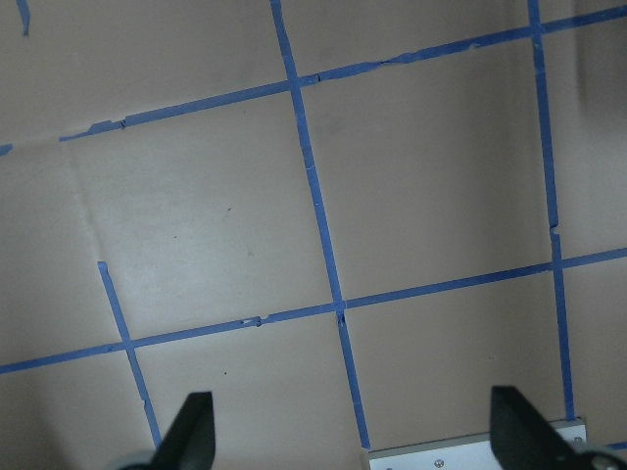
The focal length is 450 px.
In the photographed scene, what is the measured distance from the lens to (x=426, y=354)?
1.687 ft

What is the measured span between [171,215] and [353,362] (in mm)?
260

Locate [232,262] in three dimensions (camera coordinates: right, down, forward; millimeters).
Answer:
(-94, 34, 494)

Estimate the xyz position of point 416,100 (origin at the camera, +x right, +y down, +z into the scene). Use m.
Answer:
(0.097, -0.131, 0.451)

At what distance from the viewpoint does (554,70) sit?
0.44 meters

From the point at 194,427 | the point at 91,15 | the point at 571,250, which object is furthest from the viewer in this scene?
the point at 571,250

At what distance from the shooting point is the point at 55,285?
50.5 cm

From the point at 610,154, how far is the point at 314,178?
30.2cm

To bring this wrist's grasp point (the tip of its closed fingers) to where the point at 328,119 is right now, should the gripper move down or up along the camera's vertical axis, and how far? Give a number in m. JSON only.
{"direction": "up", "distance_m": 0.173}

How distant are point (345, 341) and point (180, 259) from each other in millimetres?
204

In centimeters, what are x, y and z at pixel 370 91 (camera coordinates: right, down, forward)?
(5.1, -13.9, 45.0)

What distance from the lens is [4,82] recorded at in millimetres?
456

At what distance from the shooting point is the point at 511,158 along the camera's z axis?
46.1 centimetres

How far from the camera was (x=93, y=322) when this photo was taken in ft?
1.69

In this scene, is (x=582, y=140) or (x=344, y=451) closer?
(x=582, y=140)

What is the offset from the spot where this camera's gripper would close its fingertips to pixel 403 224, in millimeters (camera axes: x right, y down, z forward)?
(78, -68, 320)

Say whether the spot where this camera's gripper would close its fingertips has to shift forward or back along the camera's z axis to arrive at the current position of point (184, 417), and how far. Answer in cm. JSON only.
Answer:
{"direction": "back", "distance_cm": 3.3}

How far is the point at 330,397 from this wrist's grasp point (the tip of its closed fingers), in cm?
39.3

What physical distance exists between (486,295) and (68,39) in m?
0.51

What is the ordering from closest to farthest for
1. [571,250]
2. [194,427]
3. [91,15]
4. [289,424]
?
[194,427]
[91,15]
[571,250]
[289,424]

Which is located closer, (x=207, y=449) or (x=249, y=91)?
(x=207, y=449)

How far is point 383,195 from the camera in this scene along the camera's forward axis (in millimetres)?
474

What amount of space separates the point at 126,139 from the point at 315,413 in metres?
0.37

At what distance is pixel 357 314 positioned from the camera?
50.5cm

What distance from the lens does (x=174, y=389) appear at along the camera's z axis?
20.93 inches

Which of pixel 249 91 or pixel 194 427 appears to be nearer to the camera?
pixel 194 427

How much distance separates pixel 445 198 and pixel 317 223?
13.6 cm
